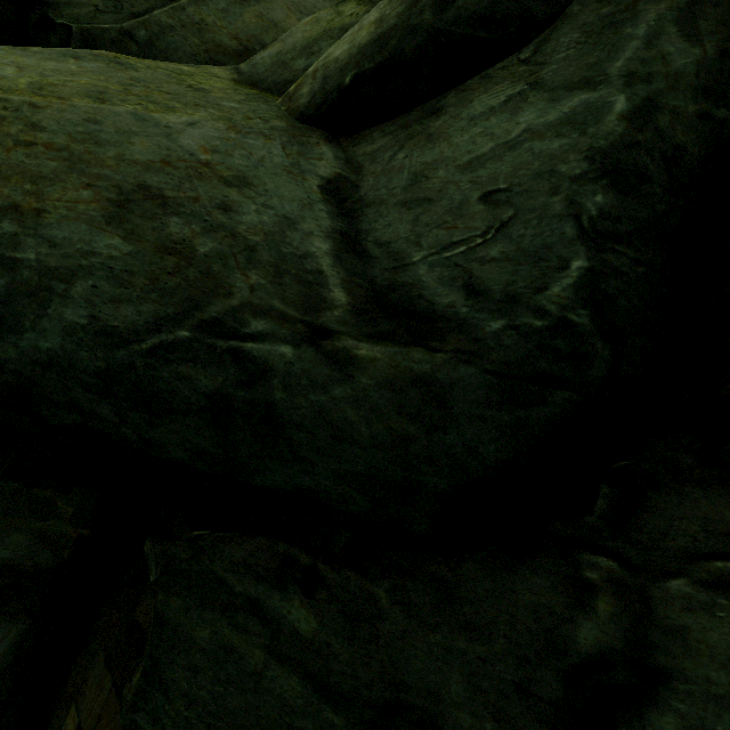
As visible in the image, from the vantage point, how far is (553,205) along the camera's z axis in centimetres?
91

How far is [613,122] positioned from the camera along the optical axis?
907 mm

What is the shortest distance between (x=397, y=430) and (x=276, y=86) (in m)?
1.58

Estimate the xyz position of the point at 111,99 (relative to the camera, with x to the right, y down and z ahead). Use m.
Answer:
(-0.88, -0.92, 1.26)

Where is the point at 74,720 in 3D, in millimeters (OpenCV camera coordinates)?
(-2476, 3031, 3113)

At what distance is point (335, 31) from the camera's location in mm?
1514

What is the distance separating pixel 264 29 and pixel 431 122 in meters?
1.92

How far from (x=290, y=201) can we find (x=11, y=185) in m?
0.79

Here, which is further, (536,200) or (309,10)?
(309,10)

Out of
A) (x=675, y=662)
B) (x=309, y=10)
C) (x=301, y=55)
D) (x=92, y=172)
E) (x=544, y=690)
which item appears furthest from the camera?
(x=309, y=10)

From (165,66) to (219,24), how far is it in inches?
34.5

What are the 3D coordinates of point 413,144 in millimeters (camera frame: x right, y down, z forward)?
(153, -698, 1154)

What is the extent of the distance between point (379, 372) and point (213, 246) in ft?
1.97

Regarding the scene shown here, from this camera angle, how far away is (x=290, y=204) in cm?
113

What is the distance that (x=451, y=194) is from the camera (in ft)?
3.42

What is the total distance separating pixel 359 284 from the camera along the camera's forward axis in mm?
1053

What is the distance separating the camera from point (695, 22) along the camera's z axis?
2.98 feet

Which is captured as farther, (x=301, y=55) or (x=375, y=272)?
(x=301, y=55)

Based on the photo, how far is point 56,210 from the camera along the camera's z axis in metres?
1.04

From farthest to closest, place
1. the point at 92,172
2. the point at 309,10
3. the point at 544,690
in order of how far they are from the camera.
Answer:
the point at 309,10
the point at 92,172
the point at 544,690

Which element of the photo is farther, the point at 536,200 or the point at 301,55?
the point at 301,55

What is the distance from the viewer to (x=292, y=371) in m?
0.93

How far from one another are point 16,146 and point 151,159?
38cm
